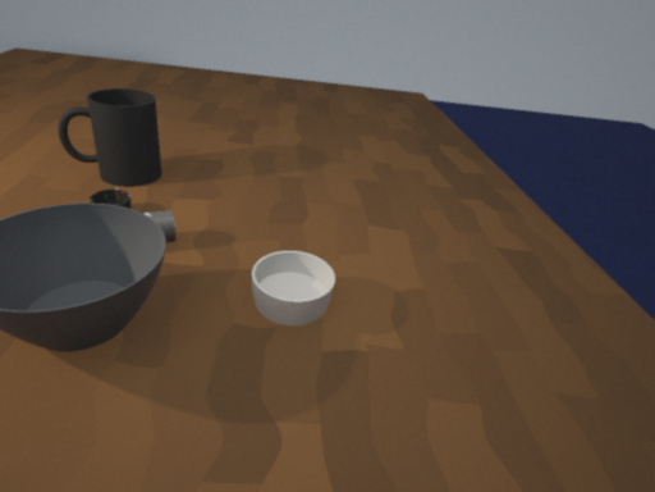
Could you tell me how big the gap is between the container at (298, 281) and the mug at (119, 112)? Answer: 9.7 inches.
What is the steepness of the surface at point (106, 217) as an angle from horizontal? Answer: 75 degrees.
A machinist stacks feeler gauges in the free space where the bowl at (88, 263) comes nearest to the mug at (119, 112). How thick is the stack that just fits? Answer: 6.7 inches.
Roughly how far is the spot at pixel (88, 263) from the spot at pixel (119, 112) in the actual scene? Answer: 8.1 inches.
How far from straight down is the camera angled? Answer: 57 degrees.
